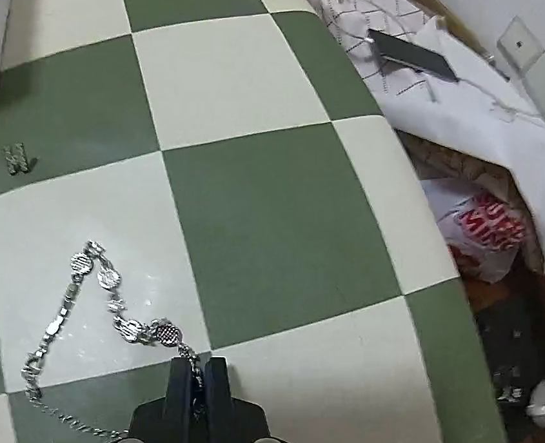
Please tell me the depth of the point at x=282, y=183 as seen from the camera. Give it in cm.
about 15.8 cm
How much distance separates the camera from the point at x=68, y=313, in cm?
about 12.3 cm
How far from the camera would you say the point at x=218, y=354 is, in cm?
about 12.7 cm
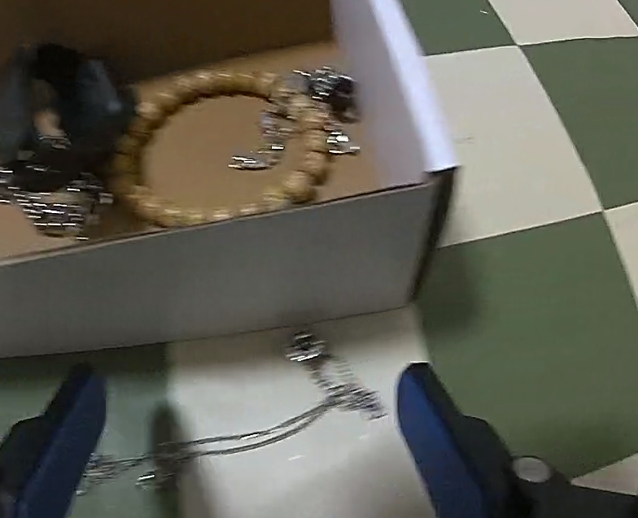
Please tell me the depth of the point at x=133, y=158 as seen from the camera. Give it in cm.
about 17.5 cm
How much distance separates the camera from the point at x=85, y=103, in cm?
about 17.0 cm
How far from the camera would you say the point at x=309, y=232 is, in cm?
about 9.5 cm
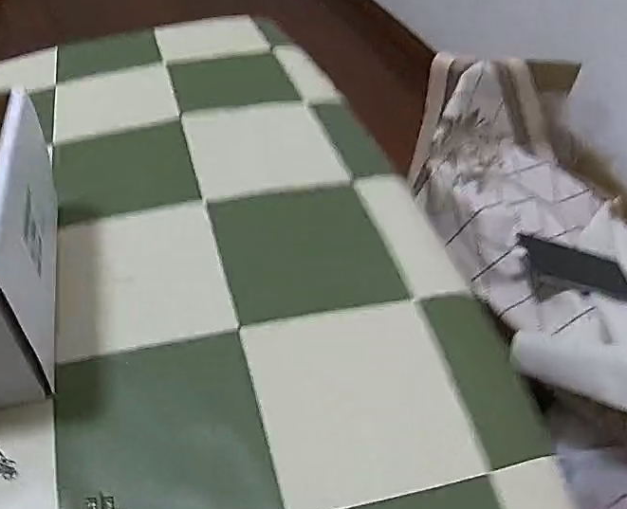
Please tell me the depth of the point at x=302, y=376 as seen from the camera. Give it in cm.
about 21.7 cm
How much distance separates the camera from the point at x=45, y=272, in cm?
about 21.7 cm
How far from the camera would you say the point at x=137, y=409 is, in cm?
about 20.1 cm
